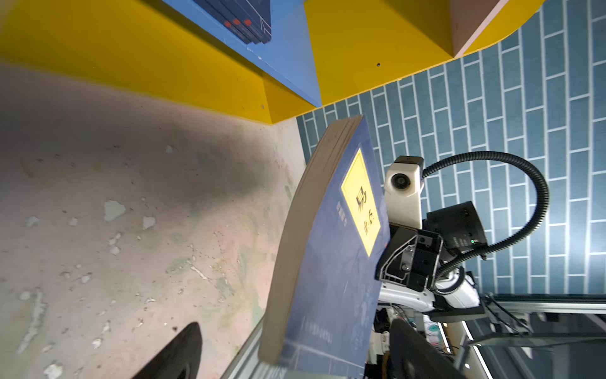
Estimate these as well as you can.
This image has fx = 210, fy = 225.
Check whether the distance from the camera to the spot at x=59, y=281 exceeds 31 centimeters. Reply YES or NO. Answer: NO.
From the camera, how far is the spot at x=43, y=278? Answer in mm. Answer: 166
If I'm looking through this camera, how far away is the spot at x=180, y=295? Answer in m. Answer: 0.264
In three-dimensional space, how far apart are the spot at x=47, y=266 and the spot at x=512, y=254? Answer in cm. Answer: 101.3
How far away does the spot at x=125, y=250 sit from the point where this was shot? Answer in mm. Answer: 218
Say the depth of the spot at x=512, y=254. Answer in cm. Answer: 66.4
